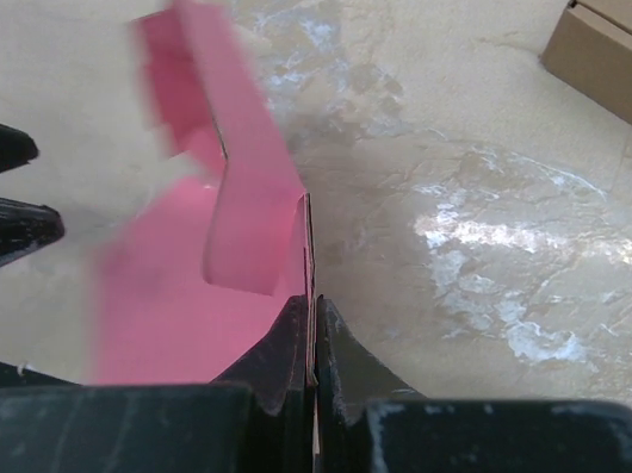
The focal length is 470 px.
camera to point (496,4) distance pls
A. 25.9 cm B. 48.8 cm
A

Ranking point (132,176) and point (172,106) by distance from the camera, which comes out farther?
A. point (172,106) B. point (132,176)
B

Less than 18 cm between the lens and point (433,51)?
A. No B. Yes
A

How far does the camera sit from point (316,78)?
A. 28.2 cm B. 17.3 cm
A

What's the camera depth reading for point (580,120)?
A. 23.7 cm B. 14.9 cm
A

